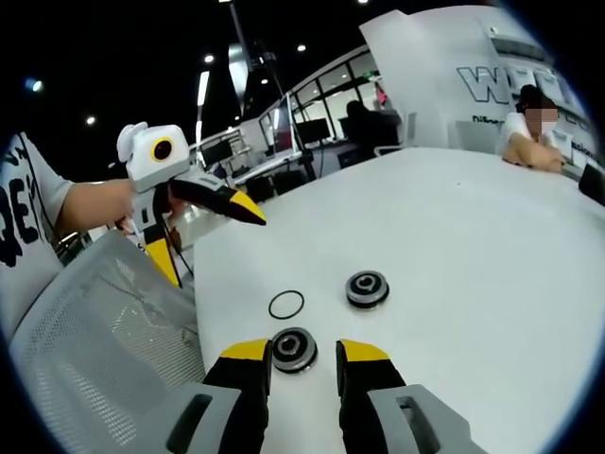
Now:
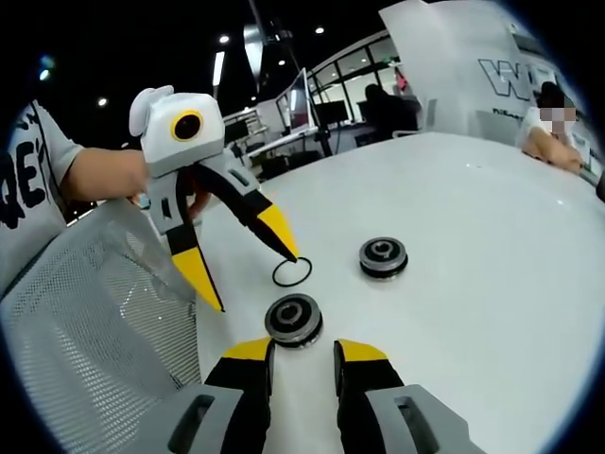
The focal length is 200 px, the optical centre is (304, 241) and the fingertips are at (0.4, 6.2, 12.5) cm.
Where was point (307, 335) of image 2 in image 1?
[305, 362]
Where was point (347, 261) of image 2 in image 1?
[335, 293]
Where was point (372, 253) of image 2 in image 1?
[357, 288]
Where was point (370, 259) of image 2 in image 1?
[355, 293]
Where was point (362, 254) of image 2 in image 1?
[348, 289]
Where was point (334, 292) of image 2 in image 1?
[325, 322]
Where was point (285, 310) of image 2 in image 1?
[285, 343]
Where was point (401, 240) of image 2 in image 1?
[382, 272]
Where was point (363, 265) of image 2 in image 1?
[349, 298]
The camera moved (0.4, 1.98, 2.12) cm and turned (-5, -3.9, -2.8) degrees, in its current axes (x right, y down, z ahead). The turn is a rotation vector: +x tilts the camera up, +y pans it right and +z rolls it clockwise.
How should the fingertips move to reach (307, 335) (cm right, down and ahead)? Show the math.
Match in image 1: (305, 362)
Lens distortion: too large to triangulate
Depth by eye ≈ 12.2 cm
Right of the camera ≈ 0.2 cm
Down from the camera ≈ 6.2 cm
Offset = (right, down, depth) − fingertips = (0.2, 6.2, 12.2) − (0.4, 6.2, 12.5) = (-0.2, 0.0, -0.3) cm
Is that point where the fingertips would close? yes
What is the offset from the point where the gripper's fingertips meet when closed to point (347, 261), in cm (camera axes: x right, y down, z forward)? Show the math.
Match in image 1: (335, 293)
Lens distortion: too large to triangulate
Depth by eye ≈ 19.2 cm
Right of the camera = (x − centre x) × depth ÷ focal length = (347 − 304) × 19.2 ÷ 200 = 4.1 cm
Down from the camera = (y − centre y) × depth ÷ focal length = (261 − 241) × 19.2 ÷ 200 = 1.9 cm
Offset = (right, down, depth) − fingertips = (4.1, 1.9, 19.2) − (0.4, 6.2, 12.5) = (3.7, -4.3, 6.7) cm
Is that point where the fingertips would close? no
